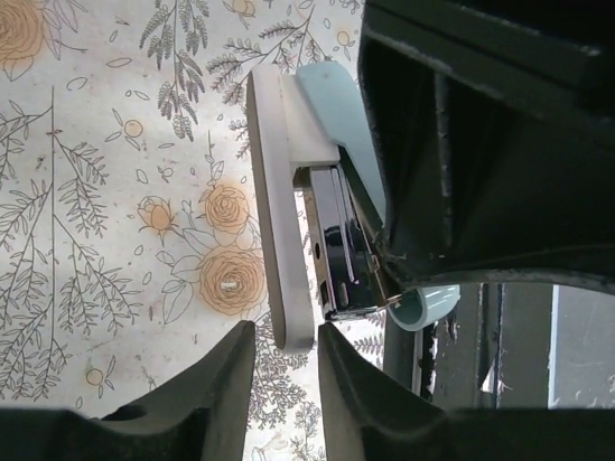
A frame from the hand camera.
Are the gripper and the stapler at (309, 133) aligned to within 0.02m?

nope

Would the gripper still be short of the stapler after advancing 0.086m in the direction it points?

nope

